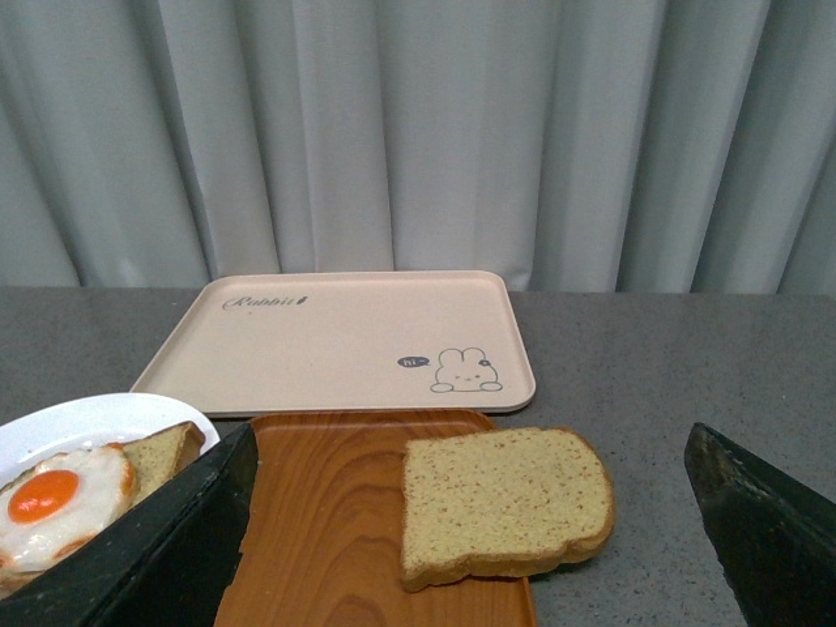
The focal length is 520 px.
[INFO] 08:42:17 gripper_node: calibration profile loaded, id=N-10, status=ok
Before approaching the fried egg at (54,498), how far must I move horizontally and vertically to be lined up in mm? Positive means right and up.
(-240, -192)
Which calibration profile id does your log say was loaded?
N-10
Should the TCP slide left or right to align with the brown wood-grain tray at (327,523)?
left
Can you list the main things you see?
Bread, fried egg, plate, two trays, curtain, tabletop
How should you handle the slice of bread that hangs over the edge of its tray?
Grip it gently by its sides so that it isn't squashed or torn.
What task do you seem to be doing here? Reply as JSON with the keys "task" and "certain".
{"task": "moving bread between a tray and a plate, perhaps to make an egg sandwich", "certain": false}
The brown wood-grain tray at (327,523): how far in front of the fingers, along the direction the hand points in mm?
168
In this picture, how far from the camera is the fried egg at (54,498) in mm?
326
